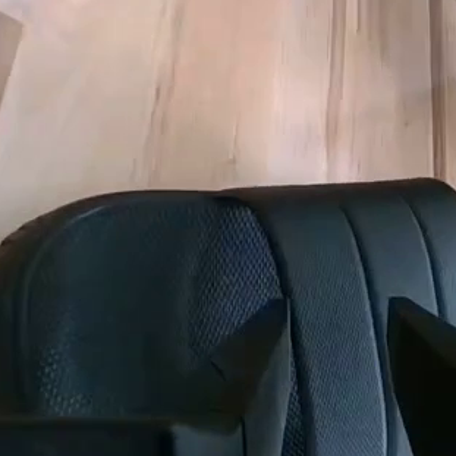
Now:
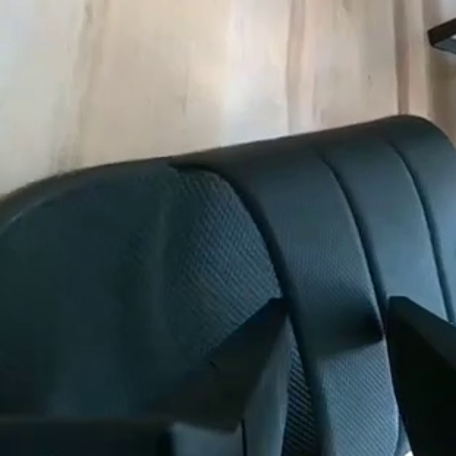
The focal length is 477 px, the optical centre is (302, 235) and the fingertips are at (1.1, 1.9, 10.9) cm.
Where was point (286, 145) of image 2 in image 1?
[312, 191]
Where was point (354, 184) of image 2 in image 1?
[365, 230]
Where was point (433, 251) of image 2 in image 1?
[436, 296]
